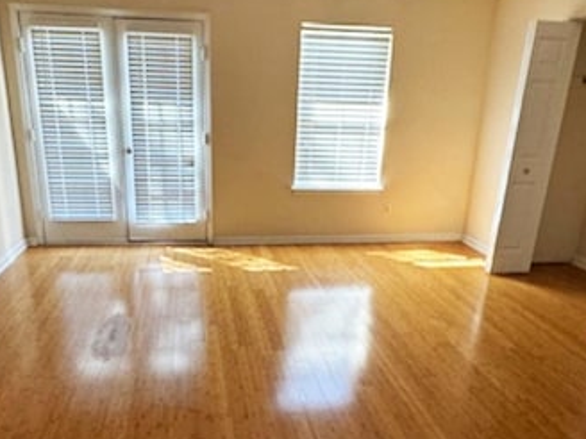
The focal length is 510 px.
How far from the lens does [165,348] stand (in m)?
3.16

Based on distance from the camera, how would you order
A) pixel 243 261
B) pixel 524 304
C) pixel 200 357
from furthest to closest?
1. pixel 243 261
2. pixel 524 304
3. pixel 200 357

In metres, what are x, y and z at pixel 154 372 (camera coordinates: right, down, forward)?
(-0.83, 0.91, 2.87)

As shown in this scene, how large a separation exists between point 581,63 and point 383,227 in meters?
2.39

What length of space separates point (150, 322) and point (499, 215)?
10.8ft

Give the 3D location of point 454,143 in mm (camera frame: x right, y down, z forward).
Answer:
(1763, -810, 5807)

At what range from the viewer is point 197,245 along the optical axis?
5.44m

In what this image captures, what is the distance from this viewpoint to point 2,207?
178 inches

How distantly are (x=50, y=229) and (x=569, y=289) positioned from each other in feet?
16.5

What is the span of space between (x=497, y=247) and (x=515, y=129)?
3.53 feet

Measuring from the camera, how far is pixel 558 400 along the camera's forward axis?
9.28 ft

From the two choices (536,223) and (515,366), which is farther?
(536,223)

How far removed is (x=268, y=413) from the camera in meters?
2.55

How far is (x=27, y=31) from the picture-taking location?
471 centimetres

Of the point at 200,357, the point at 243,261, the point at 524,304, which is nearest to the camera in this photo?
the point at 200,357

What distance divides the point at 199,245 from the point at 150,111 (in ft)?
4.80

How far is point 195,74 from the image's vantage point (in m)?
5.09

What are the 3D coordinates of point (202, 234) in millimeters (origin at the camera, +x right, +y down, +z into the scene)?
(-1002, 185, 5463)

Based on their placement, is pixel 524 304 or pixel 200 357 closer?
pixel 200 357

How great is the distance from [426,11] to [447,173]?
5.60 feet

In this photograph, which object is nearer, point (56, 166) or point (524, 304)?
point (524, 304)

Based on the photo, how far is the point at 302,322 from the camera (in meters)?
3.67

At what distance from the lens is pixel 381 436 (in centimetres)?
243
